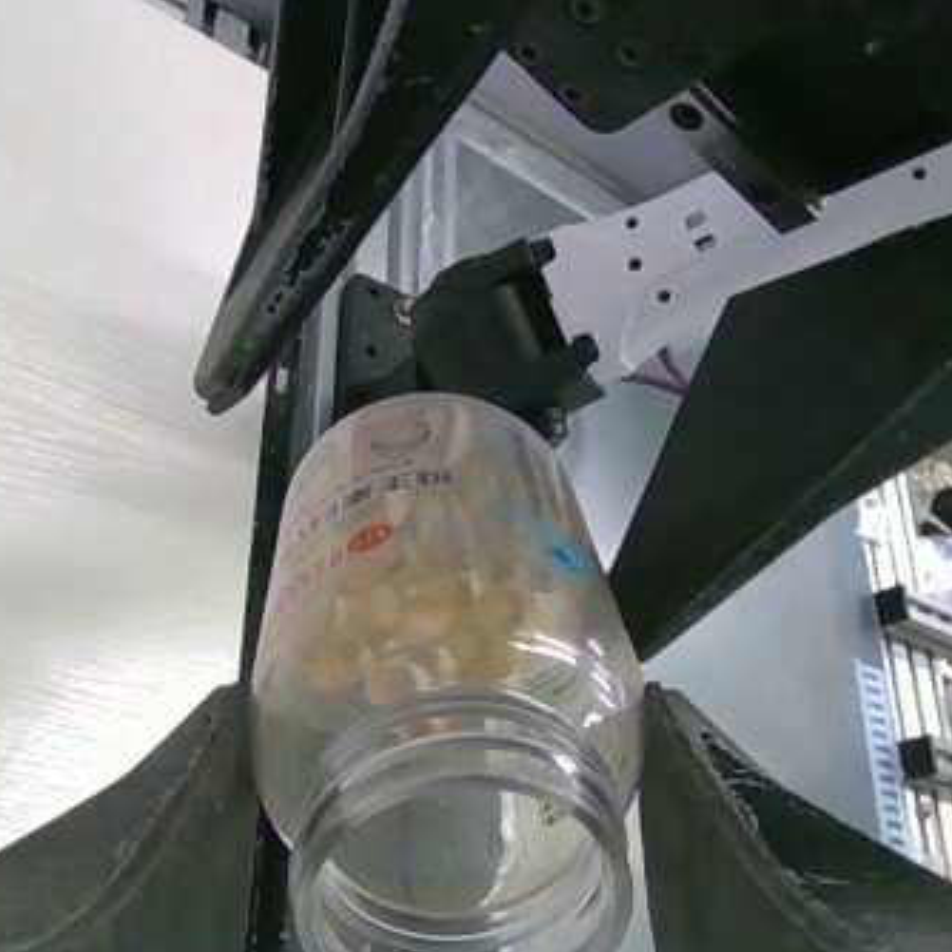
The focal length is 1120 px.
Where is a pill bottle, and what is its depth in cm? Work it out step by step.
Position in the image: (446, 668)
Opposite edges: (255, 708), (639, 708)
Span in the image = 639 - 255 = 384 px
Physical span ≈ 4.5 cm
Distance from the camera = focal length · physical span / span in the image = 1120 · 4.5 / 384 = 13.1 cm
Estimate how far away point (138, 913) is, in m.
0.079
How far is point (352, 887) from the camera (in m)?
0.122
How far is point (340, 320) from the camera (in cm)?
60.7
